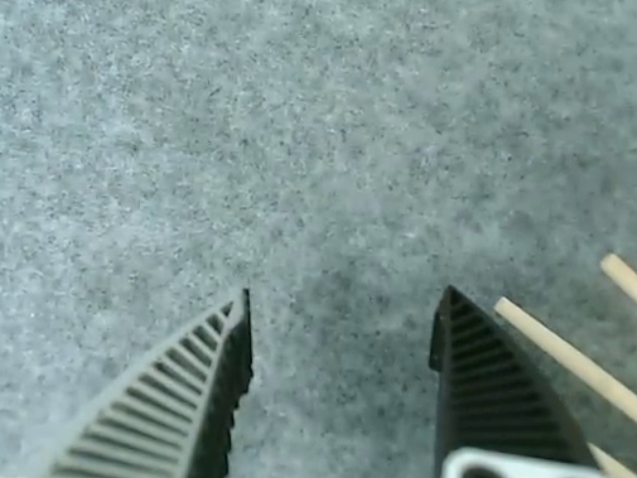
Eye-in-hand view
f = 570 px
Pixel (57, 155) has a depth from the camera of 16.7cm.
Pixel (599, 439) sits 15.4cm from the camera.
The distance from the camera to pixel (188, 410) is 9.2cm.
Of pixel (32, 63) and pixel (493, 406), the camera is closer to pixel (493, 406).
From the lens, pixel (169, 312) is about 15.8cm away.
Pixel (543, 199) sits 16.2cm from the camera.
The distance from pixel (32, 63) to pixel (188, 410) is 13.2cm.
